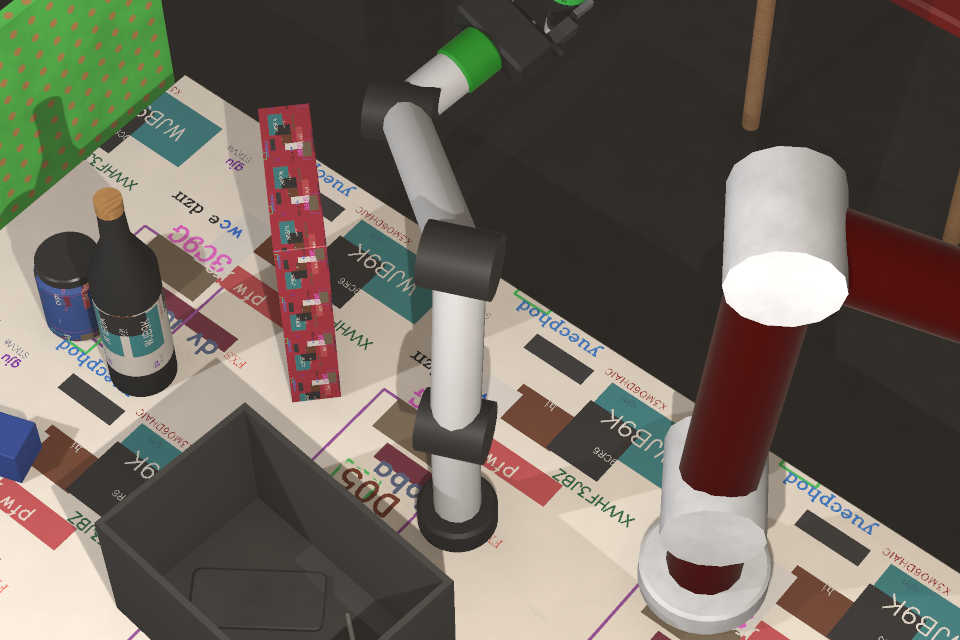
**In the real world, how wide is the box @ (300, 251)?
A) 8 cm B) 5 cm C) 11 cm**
B

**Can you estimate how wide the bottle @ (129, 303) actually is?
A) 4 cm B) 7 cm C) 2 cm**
B

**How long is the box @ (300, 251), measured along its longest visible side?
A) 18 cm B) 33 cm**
B

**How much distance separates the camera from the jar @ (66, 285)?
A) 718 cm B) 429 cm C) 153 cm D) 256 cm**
D

